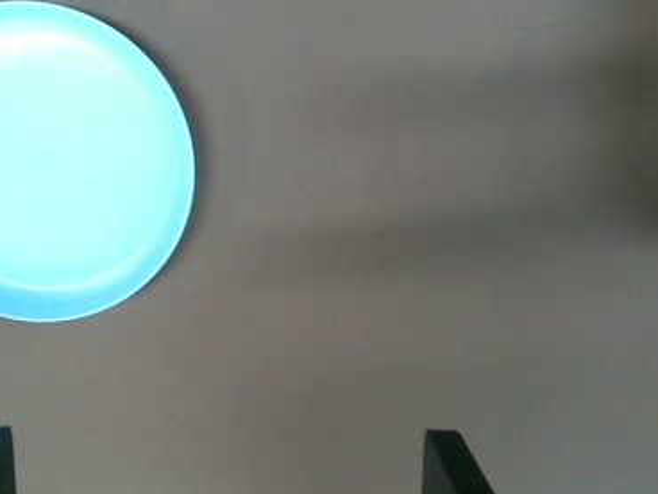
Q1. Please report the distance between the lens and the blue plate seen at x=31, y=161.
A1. 0.390 meters

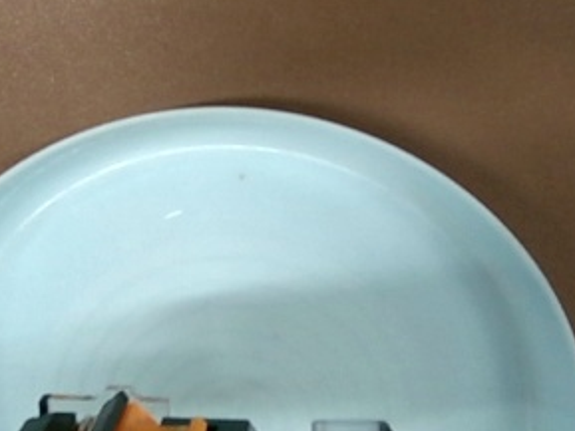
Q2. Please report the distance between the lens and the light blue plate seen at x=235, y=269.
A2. 0.202 meters

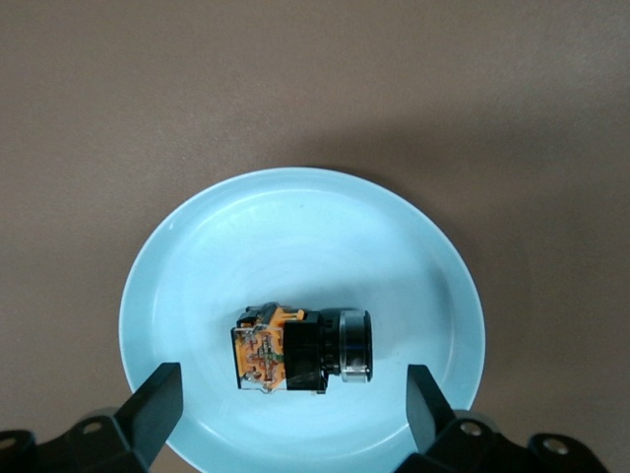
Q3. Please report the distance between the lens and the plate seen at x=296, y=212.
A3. 0.192 meters

